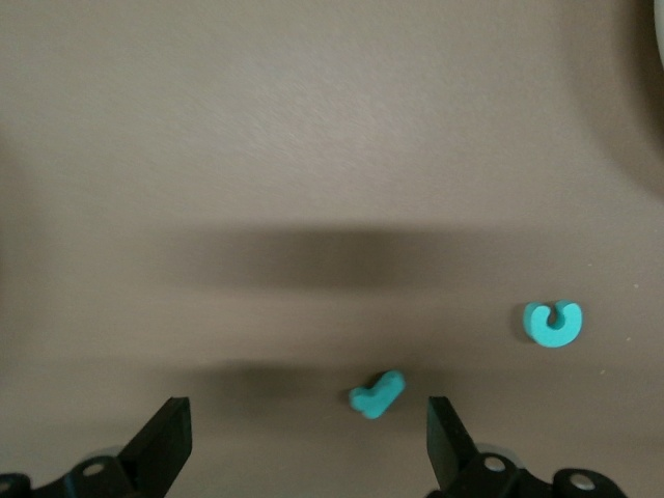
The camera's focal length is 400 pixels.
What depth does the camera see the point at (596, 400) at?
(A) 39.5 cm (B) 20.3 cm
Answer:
(B)
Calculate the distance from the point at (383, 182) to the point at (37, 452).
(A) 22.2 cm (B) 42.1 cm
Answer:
(A)
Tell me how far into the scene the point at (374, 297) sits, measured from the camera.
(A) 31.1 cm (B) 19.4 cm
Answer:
(B)
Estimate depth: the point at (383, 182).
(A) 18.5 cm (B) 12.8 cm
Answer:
(A)
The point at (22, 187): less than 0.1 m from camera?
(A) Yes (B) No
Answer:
(B)
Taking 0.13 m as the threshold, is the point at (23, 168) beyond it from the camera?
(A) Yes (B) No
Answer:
(A)
